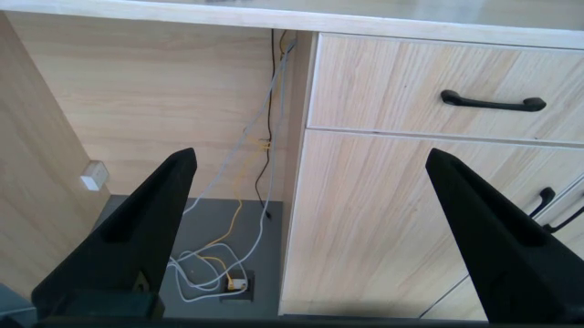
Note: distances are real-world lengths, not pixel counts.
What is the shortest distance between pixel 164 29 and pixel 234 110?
29.0 centimetres

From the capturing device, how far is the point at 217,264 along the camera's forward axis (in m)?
1.107

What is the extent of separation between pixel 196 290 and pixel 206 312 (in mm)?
84

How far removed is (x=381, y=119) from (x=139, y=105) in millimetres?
855

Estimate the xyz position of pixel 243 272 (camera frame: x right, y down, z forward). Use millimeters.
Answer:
(-186, 352, 1098)

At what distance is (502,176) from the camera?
0.436m

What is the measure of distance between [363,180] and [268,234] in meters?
0.813

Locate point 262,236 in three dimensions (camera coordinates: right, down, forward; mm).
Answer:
(-127, 239, 1188)

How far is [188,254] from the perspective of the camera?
3.676 feet

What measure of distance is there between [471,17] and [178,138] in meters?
0.953

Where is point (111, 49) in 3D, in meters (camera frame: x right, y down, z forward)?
(-0.500, -0.344, 0.821)

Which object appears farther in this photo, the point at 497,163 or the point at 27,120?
the point at 27,120

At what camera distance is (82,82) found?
35.28 inches

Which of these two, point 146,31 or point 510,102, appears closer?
point 510,102

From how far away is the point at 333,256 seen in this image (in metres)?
0.632

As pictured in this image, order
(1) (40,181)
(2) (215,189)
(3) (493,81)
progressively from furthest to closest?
(2) (215,189), (1) (40,181), (3) (493,81)

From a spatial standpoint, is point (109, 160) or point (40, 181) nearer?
point (40, 181)

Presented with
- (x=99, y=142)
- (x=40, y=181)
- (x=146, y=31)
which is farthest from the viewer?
(x=99, y=142)

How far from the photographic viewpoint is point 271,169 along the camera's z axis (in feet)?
3.770

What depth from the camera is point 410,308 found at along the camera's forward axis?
2.903ft

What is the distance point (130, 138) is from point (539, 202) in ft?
3.704

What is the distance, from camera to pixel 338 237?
569 mm

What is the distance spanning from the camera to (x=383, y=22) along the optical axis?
0.270m
